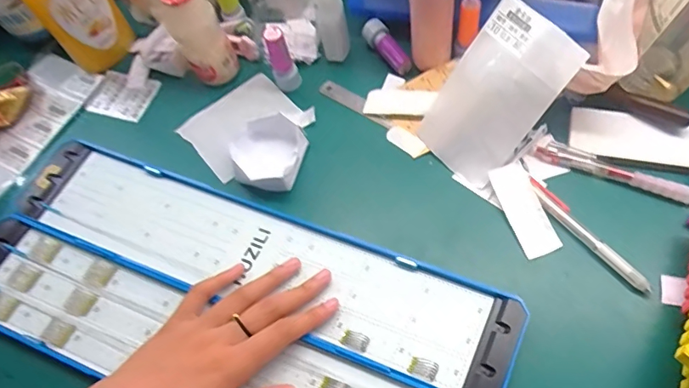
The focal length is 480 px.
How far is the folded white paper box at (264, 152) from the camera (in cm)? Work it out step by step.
Endpoints: (229, 145), (308, 144)
Real size ≈ 7.2 cm
Size in the image = √((308 − 229)² + (145 − 144)²) = 79 px
Distance = focal length × real size ÷ size in the image = 480 × 7.2 ÷ 79 = 43.7 cm
